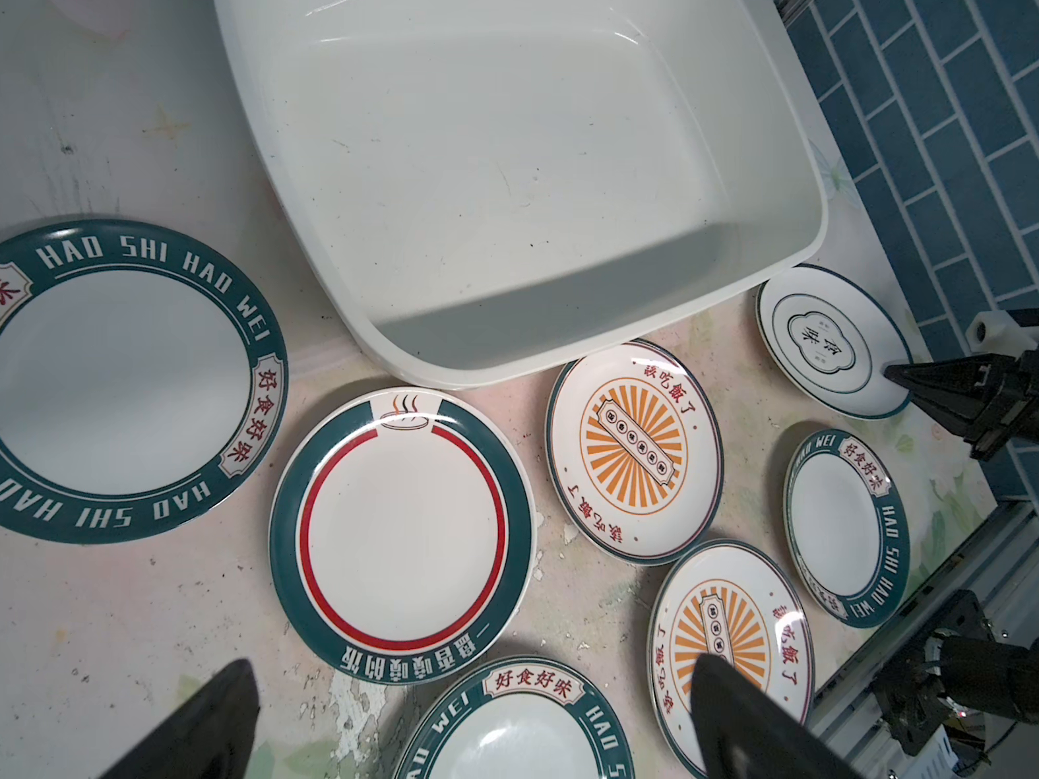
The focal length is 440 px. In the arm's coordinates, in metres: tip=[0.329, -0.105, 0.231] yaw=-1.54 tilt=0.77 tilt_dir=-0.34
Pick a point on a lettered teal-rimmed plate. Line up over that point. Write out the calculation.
Lettered teal-rimmed plate: at (526, 719)
Where the gripper would land: (355, 581)
Error right in the image: about 0.122 m
Error up in the image: about -0.090 m
Image right, in the arm's axes = (cos(yaw), sin(yaw)) = (cos(-1.54), sin(-1.54)) = (0.031, -1.000)
Image up, in the arm's axes = (-sin(yaw), cos(yaw)) = (1.000, 0.031)
Move = error right * image right + error up * image up = 0.122 * (0.031, -1.000) + (-0.090) * (1.000, 0.031) = (-0.086, -0.125) m
Target = tip + move = (0.329, -0.105) + (-0.086, -0.125) = (0.243, -0.230) m
Distance to move = sqrt((-0.086)^2 + (-0.125)^2) = 0.152 m
Lined up before moving (within 0.02 m)? 0.152 >= 0.02, so no
